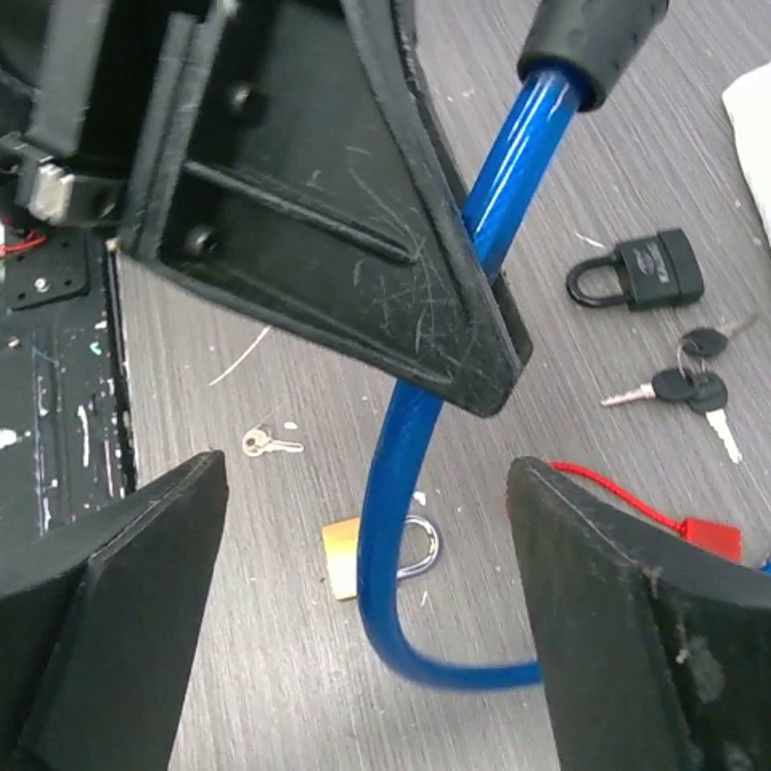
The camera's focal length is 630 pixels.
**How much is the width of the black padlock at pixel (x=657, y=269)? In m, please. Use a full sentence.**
The true width of the black padlock at pixel (x=657, y=269) is 0.051 m.

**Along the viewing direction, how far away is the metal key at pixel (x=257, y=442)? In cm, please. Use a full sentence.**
The range from the camera to the metal key at pixel (x=257, y=442) is 45.1 cm.

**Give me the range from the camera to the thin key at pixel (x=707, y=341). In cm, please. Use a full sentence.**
The depth of the thin key at pixel (x=707, y=341) is 43.5 cm.

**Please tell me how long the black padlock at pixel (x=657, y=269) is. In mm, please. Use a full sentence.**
The true length of the black padlock at pixel (x=657, y=269), not its pixel size, is 87 mm.

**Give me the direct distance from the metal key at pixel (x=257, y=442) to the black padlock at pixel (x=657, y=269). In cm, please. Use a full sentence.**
The metal key at pixel (x=257, y=442) and the black padlock at pixel (x=657, y=269) are 30.9 cm apart.

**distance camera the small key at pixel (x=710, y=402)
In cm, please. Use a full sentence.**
In this image, the depth of the small key at pixel (x=710, y=402) is roughly 42.0 cm.

